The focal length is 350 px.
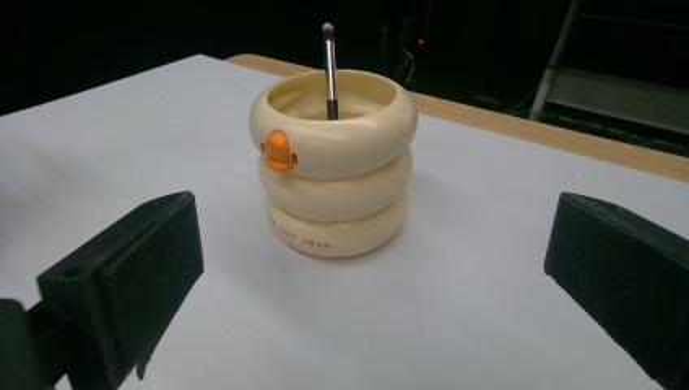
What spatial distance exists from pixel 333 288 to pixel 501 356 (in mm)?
99

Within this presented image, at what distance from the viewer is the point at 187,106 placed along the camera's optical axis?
1.451ft

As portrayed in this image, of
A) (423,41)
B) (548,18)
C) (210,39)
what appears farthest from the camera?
(423,41)

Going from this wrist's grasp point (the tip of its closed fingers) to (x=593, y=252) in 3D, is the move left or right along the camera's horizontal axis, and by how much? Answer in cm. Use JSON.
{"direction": "right", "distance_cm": 4.5}

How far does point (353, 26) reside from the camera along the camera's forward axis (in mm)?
1443

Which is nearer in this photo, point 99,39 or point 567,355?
point 567,355

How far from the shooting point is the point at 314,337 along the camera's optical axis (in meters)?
0.20

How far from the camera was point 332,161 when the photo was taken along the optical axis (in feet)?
0.60

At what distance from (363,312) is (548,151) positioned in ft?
0.83

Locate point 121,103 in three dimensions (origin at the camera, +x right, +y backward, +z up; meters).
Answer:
(-0.289, -0.455, 0.119)

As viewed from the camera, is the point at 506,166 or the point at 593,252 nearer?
the point at 593,252

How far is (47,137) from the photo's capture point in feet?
1.26

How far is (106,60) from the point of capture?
1.07 metres

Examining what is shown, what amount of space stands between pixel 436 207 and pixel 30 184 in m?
0.36

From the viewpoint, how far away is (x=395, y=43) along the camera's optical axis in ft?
6.10

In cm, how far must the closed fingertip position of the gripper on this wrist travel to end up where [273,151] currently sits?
8.9

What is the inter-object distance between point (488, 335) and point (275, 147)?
15.3 centimetres

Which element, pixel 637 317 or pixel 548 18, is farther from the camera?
pixel 548 18

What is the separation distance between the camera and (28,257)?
0.808 ft

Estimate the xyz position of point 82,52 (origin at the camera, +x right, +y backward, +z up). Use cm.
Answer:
(-75.7, -101.3, 41.1)

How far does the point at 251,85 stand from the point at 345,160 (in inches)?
14.30

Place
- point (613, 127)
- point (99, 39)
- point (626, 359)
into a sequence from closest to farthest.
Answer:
point (626, 359), point (99, 39), point (613, 127)

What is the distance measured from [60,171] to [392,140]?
12.84 inches

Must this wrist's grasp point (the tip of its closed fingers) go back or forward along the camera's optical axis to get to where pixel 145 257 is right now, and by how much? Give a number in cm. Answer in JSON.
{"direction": "back", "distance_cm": 5.0}

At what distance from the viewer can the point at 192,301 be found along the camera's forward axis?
215 mm

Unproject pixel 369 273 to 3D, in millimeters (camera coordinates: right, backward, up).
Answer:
(17, -229, -51)

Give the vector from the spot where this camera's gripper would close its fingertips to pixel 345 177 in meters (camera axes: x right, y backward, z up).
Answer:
(-0.008, -0.082, 0.016)
